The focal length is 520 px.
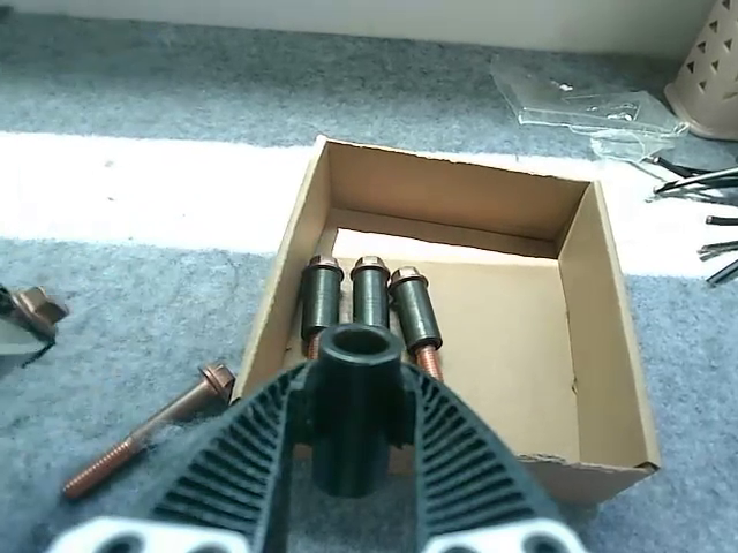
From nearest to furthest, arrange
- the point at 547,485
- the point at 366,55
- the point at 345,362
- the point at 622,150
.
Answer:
the point at 345,362 < the point at 547,485 < the point at 622,150 < the point at 366,55

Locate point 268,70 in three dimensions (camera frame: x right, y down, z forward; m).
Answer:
(-0.087, -0.156, 0.396)

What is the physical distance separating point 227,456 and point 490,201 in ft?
0.771

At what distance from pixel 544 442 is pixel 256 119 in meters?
0.272

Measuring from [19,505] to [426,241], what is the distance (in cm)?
22.3

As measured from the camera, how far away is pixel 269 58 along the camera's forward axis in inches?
15.98

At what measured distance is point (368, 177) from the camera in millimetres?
290

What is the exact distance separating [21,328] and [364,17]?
364mm

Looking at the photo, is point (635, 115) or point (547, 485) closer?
point (547, 485)

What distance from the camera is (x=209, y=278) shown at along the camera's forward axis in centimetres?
27.2

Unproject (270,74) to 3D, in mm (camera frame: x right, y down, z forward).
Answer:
(-84, -153, 393)

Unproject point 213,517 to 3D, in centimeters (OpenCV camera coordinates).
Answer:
(-2.5, 3.6, 7.7)

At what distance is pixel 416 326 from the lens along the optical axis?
0.808 ft

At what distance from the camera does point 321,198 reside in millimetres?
277

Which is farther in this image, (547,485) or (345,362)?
(547,485)

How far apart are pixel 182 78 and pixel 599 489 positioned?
36.6cm

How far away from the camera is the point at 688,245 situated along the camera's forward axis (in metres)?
0.324

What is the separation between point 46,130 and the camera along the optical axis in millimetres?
329

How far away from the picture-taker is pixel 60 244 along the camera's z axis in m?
0.275

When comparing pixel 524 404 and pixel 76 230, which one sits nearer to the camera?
pixel 524 404

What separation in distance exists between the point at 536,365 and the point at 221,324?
0.516ft

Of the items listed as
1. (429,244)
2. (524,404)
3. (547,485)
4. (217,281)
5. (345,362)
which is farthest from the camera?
(429,244)

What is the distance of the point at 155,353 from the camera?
243 mm
